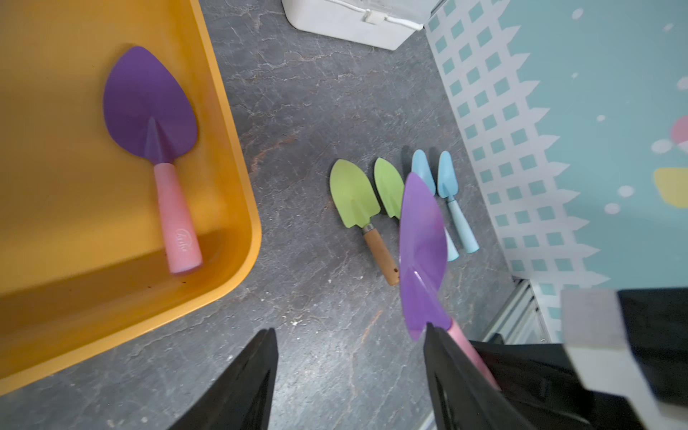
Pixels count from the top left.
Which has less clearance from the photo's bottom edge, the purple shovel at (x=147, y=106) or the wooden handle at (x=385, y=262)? the wooden handle
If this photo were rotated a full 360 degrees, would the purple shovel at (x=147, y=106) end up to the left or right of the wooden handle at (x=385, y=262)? left
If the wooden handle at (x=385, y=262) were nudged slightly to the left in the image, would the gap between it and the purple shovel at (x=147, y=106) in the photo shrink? yes
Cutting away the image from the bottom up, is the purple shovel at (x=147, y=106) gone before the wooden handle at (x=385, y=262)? no
